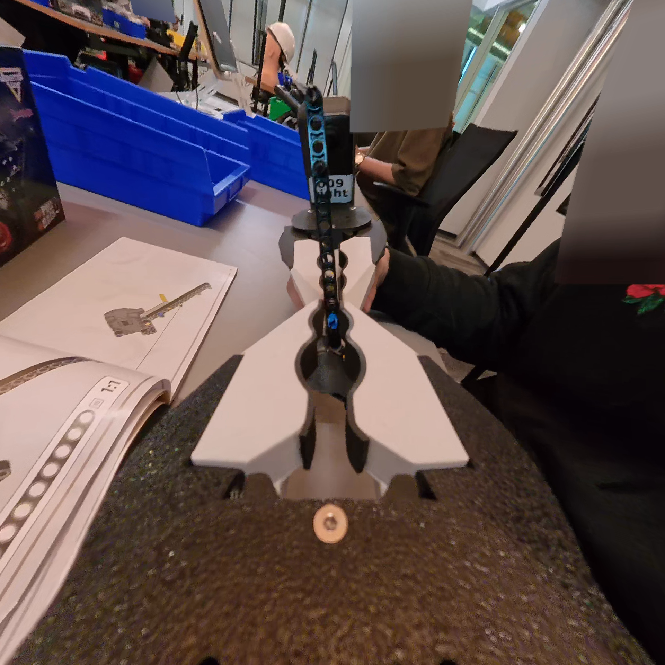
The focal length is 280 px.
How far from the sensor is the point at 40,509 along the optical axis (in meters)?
0.12

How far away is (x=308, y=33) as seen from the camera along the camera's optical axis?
4642 millimetres

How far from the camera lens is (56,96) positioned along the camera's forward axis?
0.29 meters

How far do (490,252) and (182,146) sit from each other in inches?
152.64

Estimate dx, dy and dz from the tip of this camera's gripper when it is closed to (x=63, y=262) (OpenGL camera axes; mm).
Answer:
(-252, 51, -108)

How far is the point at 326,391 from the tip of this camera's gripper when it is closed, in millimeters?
52

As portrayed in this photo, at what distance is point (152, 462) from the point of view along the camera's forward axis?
64 millimetres

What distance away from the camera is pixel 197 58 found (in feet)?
11.44

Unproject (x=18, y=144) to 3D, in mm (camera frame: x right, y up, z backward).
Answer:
(-259, 155, -230)

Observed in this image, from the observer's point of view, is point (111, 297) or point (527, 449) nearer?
point (111, 297)

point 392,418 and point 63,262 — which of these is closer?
point 392,418

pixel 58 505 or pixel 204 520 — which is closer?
pixel 204 520

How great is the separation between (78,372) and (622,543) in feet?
1.20

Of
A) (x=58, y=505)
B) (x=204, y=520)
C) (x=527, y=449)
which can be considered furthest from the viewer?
(x=527, y=449)

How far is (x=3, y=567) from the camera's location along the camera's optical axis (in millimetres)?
112

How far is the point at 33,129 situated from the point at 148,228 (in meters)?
0.12

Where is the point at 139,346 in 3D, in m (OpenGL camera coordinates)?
(-0.153, -0.011, -0.221)

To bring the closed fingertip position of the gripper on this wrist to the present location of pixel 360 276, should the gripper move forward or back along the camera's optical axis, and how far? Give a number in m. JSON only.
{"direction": "forward", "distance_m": 0.045}

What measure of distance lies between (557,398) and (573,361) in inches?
1.54

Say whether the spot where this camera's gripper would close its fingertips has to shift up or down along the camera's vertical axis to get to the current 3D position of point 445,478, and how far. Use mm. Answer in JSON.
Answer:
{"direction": "down", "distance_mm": 47}

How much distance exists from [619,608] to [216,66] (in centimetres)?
129.8

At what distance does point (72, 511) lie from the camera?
0.12 m

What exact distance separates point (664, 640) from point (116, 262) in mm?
505

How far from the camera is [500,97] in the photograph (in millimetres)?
3126

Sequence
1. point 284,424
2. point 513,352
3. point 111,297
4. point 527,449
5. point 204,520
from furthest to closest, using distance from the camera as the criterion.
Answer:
point 513,352 > point 527,449 > point 111,297 > point 284,424 > point 204,520

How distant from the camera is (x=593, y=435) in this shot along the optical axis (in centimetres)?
24.2

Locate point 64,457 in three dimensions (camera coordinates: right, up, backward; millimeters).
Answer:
(-126, -59, -131)
